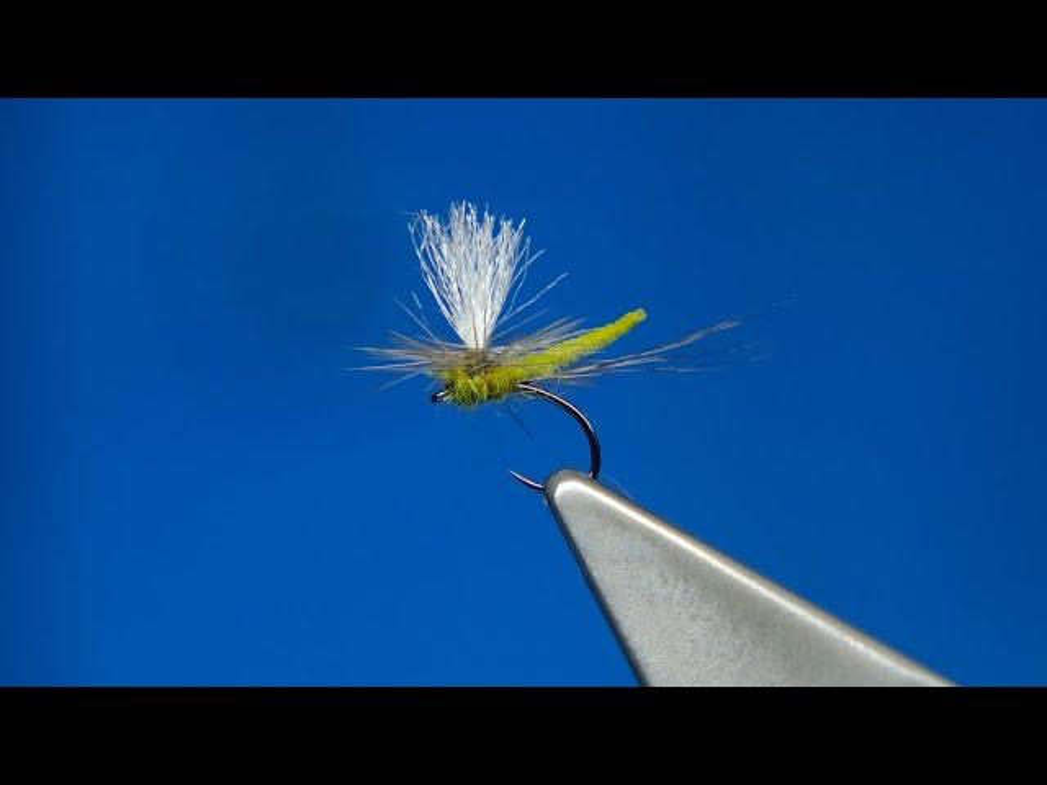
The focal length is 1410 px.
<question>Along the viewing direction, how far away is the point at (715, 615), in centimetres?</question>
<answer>approximately 7.1 centimetres</answer>
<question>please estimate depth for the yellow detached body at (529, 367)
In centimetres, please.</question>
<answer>approximately 9.1 centimetres</answer>
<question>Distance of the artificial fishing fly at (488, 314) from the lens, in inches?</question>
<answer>approximately 3.7 inches</answer>
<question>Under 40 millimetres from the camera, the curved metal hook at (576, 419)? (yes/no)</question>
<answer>no</answer>
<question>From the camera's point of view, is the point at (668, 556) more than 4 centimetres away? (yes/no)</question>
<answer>yes</answer>
